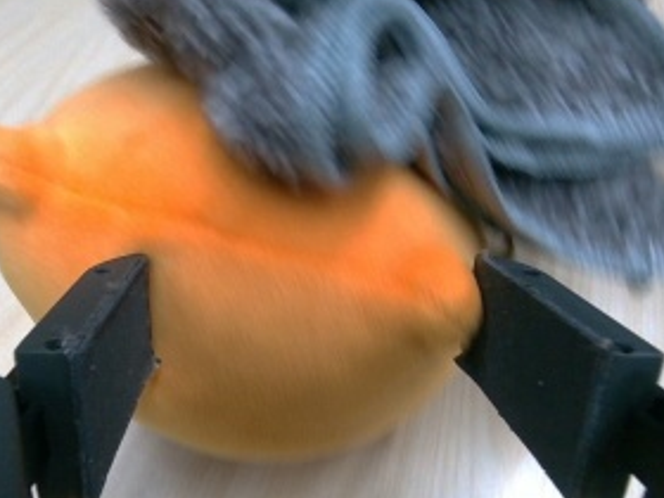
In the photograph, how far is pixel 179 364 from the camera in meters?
0.09

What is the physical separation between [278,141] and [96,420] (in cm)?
5.1

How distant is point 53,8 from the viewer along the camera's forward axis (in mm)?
384

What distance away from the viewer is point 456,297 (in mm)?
92

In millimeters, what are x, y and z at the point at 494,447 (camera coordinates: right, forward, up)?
(50, 167, -62)

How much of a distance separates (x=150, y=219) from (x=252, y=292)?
2.3cm

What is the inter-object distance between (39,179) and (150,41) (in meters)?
0.03

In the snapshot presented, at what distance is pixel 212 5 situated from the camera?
0.09m

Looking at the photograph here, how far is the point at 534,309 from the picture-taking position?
0.08 m

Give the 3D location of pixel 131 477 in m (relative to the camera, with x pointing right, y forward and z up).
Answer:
(-0.064, 0.157, -0.073)

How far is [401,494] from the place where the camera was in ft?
0.52

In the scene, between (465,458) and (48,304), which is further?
(465,458)

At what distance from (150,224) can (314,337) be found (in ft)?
0.12

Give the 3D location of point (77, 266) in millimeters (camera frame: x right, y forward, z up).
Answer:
(-47, 90, -3)

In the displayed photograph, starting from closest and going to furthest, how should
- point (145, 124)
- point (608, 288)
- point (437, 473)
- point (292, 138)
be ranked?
point (292, 138) → point (145, 124) → point (437, 473) → point (608, 288)

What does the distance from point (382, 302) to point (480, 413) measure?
10.3cm

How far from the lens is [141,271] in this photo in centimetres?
8.6

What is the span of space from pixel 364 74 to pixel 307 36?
0.01 m

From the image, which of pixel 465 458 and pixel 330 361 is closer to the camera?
pixel 330 361

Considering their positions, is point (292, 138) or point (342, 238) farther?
point (342, 238)

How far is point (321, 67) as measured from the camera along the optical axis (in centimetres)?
8.6

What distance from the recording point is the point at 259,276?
0.09 m

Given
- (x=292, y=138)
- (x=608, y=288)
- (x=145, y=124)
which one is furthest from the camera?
(x=608, y=288)
